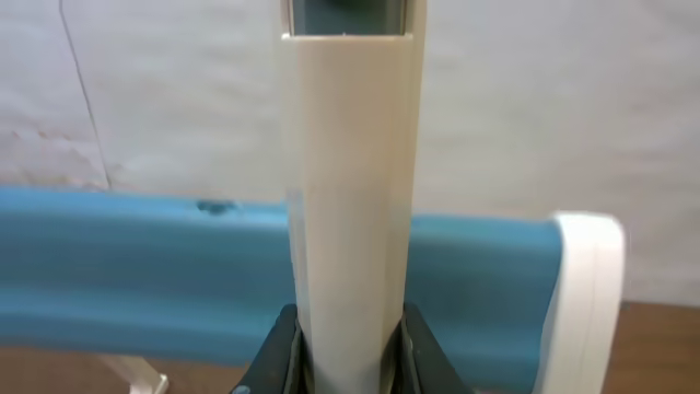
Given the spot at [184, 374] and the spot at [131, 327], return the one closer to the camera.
spot at [131, 327]

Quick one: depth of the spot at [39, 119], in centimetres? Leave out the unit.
43.9

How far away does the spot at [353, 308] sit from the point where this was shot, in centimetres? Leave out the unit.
7.2

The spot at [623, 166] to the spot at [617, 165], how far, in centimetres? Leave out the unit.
0.8

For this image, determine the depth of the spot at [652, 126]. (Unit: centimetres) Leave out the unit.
38.0

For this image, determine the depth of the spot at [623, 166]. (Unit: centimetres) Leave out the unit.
40.3

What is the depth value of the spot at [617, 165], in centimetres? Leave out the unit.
40.3

